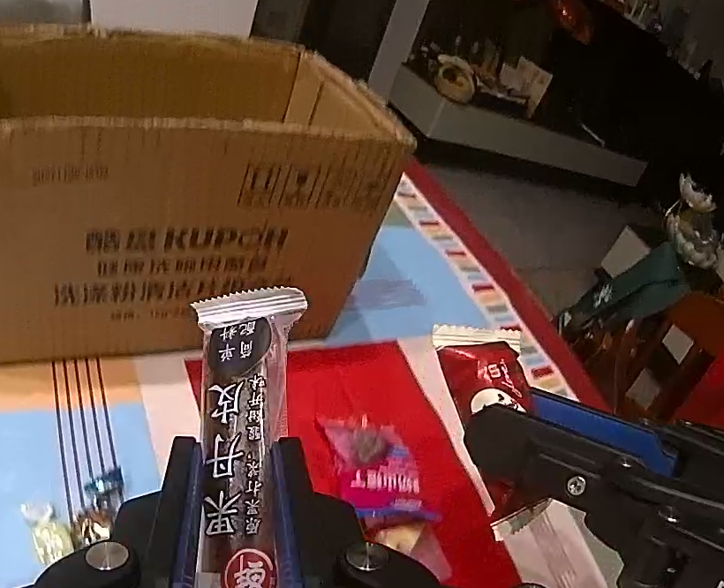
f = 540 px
Input: camera to the point at (516,51) distance pls
Output: 2.55 metres
Input: camera to the point at (104,59) distance pls
Output: 0.29 metres
Input: camera to the point at (528,207) distance pls
Output: 2.71 metres
Input: camera to the point at (162,411) distance pls
Output: 0.28 metres
Input: camera to the point at (115,75) distance pls
Output: 0.30 metres
Input: camera to the point at (326,20) distance pls
Output: 3.10 metres
Input: How far does the point at (610,109) lie from the point of view of this shot?
Output: 3.07 metres
